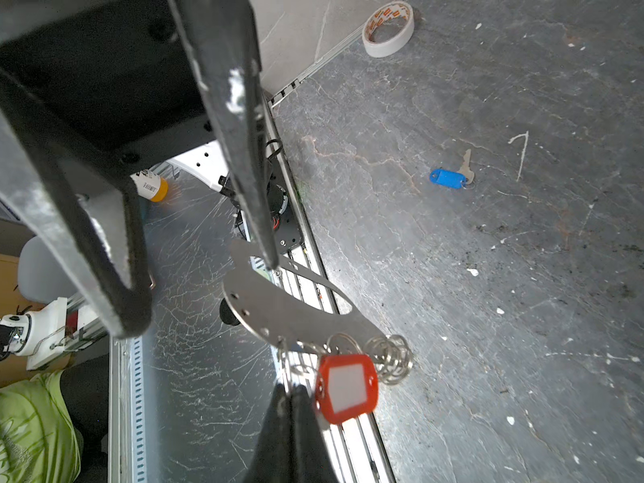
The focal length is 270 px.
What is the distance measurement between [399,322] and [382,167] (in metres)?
0.237

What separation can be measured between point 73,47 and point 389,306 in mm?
406

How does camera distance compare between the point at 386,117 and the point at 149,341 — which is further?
the point at 149,341

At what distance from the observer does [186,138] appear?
121 millimetres

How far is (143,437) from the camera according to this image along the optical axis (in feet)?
1.686

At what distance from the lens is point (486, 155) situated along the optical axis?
0.417 metres

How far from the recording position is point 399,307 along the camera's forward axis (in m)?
0.406

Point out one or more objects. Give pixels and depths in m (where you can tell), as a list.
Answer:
- table (549,292): 0.352 m
- blue key (446,178): 0.424 m
- grey tag (281,304)

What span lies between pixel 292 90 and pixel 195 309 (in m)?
0.507

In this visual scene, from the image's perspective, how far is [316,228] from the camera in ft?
1.607

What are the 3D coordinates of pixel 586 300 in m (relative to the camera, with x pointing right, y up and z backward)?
(0.291, -0.062, -0.339)

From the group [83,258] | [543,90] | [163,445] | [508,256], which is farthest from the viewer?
[163,445]

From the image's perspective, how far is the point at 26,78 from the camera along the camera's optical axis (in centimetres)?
7.0

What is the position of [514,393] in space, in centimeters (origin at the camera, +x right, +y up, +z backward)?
(21.8, -16.4, -33.9)

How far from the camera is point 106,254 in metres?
0.077

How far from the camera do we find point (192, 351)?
20.49 inches

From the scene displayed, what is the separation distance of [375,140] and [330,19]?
0.318 m

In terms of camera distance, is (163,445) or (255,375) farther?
(163,445)
